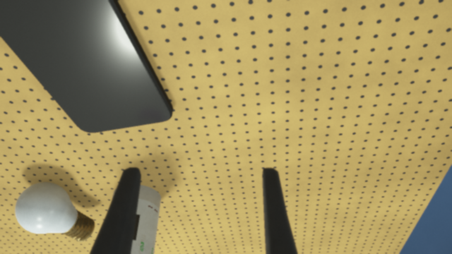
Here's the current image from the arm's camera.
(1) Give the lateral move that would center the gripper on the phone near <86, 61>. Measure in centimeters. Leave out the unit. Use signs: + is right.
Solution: -8.1
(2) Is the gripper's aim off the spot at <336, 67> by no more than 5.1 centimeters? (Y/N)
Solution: N
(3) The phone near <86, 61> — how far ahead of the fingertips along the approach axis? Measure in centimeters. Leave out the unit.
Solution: 11.7
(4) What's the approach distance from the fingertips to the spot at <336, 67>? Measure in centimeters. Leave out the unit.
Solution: 12.6
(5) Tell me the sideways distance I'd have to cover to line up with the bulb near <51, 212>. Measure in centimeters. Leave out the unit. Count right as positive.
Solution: -14.7
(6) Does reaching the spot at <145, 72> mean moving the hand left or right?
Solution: left
